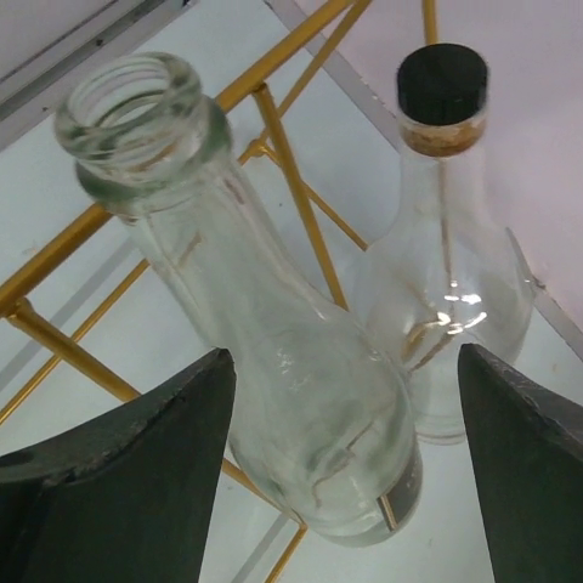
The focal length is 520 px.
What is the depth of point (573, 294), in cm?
45.2
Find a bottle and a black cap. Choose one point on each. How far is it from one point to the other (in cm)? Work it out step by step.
Bottle: pixel (341, 480), depth: about 20.4 cm
Black cap: pixel (442, 73), depth: about 15.8 cm
Difference in the image plane: about 14.3 cm
Depth difference = 20.4 - 15.8 = 4.6 cm
Distance = sqrt(difference in the image plane^2 + depth difference^2) = sqrt(14.3^2 + 4.6^2) = 15.0 cm
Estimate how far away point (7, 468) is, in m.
0.062
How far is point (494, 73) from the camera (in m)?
0.336
